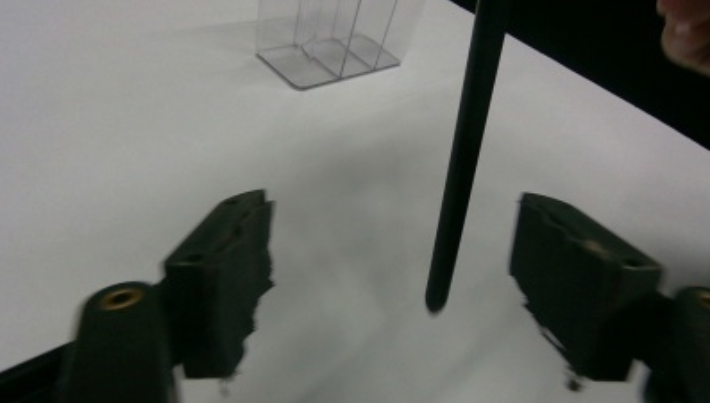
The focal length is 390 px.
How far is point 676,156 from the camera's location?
15.22 inches

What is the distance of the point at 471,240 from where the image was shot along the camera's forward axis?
0.231 meters

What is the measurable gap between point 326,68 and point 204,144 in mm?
122

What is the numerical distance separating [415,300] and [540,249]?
4.44 inches

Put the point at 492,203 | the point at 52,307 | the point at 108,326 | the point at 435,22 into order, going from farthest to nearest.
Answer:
1. the point at 435,22
2. the point at 492,203
3. the point at 52,307
4. the point at 108,326

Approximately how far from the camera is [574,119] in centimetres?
38.4

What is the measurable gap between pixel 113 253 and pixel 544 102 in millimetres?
391

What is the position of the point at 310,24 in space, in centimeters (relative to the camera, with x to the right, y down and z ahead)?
(-3.2, -12.6, 27.6)

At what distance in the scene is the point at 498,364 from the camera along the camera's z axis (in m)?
0.180

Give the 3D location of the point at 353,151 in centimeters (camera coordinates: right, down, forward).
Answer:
(-0.1, -3.3, 26.0)

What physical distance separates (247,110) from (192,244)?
20.4cm

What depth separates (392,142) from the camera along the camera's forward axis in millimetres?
278

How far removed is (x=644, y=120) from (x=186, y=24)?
1.563ft

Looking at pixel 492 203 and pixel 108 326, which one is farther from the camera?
pixel 492 203

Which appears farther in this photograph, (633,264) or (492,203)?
(492,203)

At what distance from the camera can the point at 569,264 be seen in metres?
0.078

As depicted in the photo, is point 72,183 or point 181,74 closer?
point 72,183

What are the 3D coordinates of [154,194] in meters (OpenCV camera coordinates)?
(-0.101, -0.004, 0.195)

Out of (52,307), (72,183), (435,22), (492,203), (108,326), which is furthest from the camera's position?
(435,22)

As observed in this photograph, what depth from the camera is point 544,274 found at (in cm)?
8.6

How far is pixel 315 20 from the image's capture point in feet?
0.898

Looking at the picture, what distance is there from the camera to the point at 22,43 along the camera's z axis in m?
0.249

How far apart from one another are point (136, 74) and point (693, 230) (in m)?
0.428
